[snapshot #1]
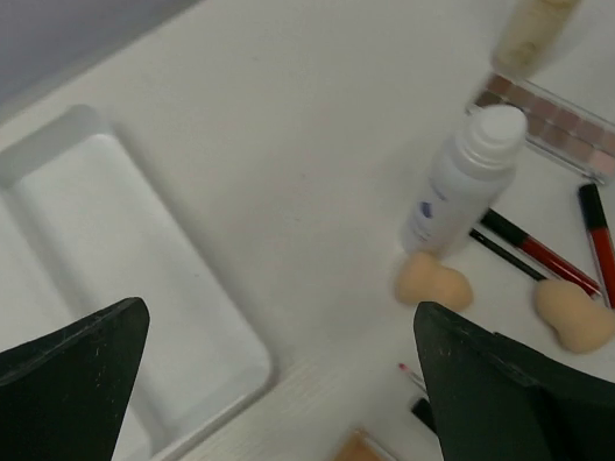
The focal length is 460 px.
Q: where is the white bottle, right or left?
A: Right
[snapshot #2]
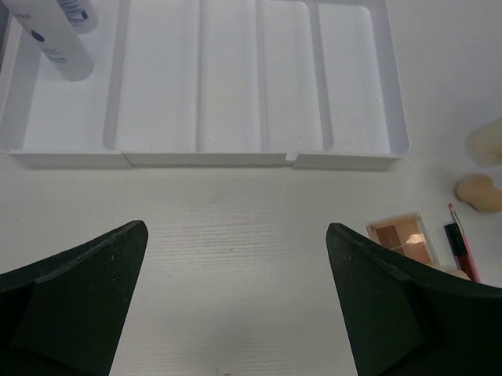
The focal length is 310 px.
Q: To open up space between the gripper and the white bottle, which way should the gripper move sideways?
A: Right
